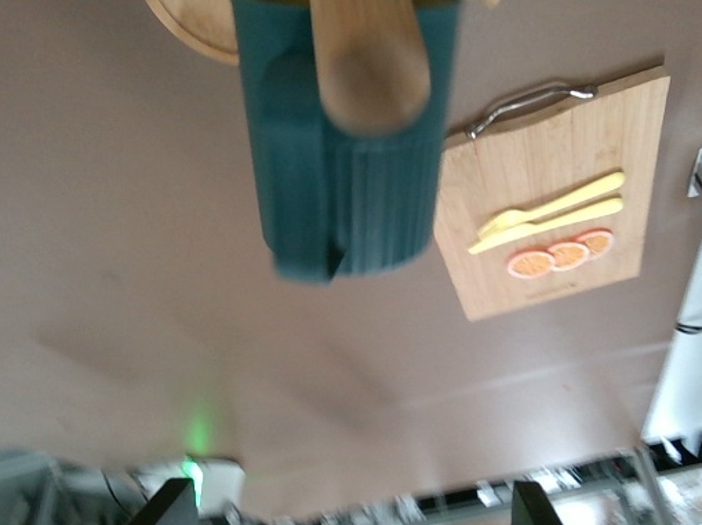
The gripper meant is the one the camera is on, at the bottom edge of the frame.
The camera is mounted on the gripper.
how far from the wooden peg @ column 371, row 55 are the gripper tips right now 12.7 centimetres
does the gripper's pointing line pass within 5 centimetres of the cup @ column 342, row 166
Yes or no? no
